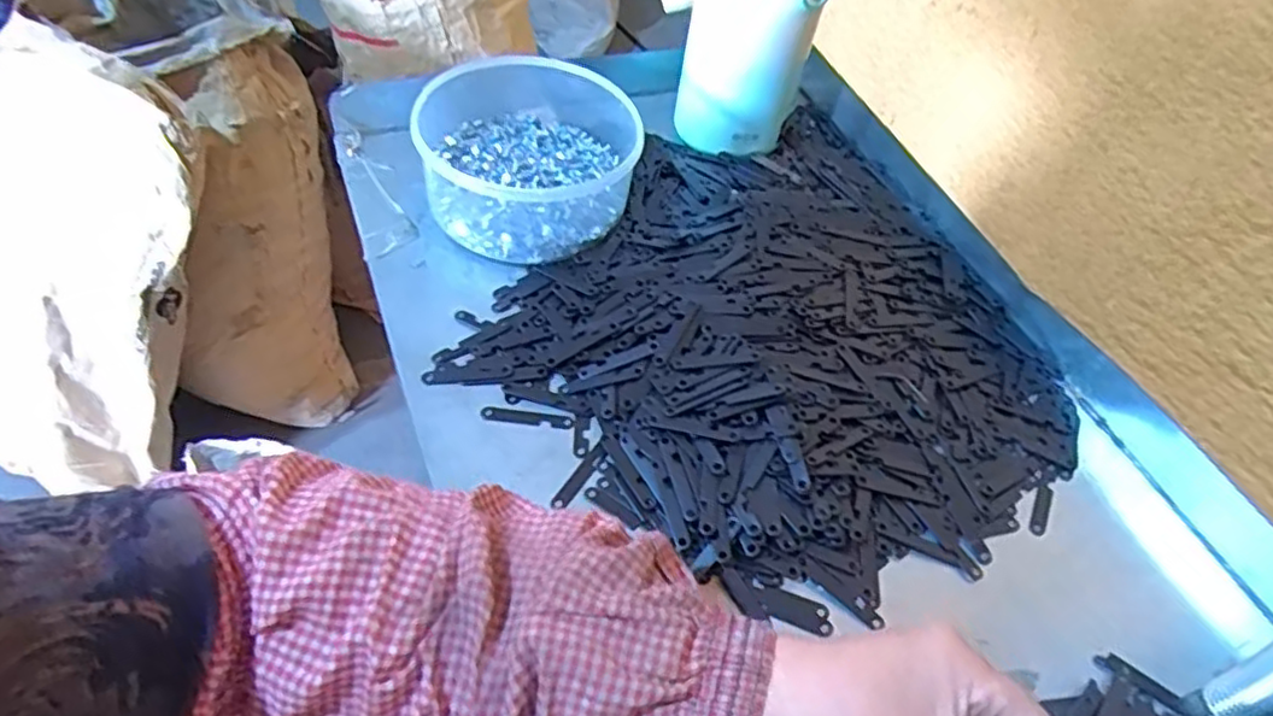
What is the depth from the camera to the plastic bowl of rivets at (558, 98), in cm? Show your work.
Edges: (411, 139), (644, 139)
True size across the view ≈ 16.6 cm
Size in the image = 644 - 411 = 233 px
Focal length ≈ 770 px
Depth = focal length × true size / size in the image = 770 × 16.6 / 233 = 54.9 cm
